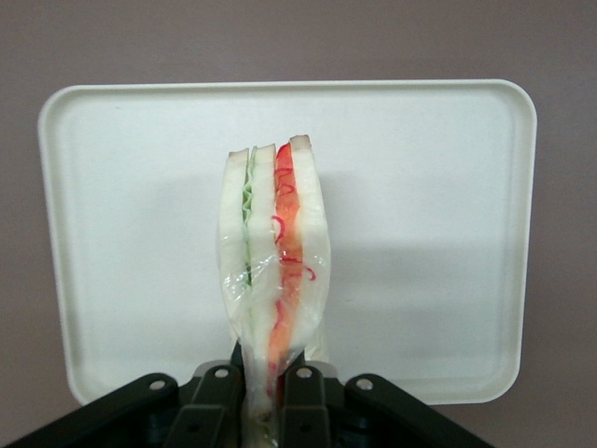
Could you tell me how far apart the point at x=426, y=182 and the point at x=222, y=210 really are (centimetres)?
I'd say 19.8 cm.

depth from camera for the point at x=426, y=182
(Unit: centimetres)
The depth is 29.4 cm.

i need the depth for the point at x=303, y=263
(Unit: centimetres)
It's about 14.1 cm away.

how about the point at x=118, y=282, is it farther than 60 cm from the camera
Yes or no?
no

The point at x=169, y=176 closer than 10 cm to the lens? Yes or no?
no

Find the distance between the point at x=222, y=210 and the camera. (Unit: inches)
I'd estimate 6.0 in.

